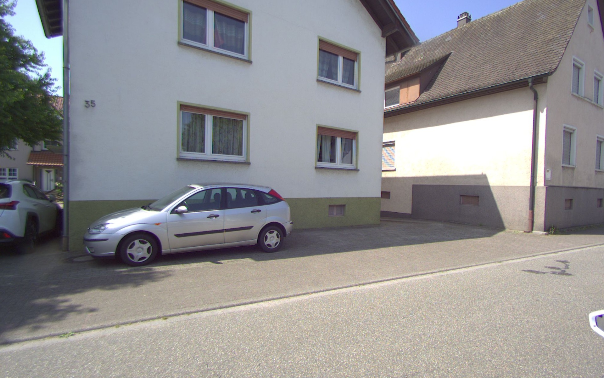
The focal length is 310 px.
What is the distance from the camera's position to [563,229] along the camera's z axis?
455 inches

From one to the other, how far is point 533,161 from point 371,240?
7.43 meters

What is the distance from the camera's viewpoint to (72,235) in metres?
6.59

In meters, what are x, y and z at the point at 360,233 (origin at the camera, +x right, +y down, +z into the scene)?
(1.72, 1.23, 9.46)

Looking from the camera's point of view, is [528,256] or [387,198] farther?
[387,198]

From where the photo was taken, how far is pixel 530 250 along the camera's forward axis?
313 inches

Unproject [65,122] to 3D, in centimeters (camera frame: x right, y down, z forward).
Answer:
(-497, -137, 645)

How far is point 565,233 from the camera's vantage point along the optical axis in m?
10.8

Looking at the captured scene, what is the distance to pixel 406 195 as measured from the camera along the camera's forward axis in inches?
619

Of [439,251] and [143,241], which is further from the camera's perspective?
[439,251]

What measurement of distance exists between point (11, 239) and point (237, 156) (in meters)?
5.11

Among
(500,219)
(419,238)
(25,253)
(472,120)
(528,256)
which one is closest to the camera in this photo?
(25,253)

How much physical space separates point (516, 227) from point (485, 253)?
5.26m

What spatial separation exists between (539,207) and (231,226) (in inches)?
426

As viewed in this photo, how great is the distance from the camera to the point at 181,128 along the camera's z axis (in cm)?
811

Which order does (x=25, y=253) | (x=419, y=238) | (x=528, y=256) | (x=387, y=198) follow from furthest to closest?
(x=387, y=198) → (x=419, y=238) → (x=528, y=256) → (x=25, y=253)

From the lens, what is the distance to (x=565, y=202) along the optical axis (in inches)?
492

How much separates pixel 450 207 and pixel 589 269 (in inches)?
303

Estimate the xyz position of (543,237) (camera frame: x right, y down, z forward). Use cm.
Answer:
(752, 140, 976)

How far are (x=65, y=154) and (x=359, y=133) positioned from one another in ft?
28.4

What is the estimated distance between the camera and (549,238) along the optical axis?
378 inches

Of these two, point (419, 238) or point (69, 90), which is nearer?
point (69, 90)

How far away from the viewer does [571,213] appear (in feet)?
41.5
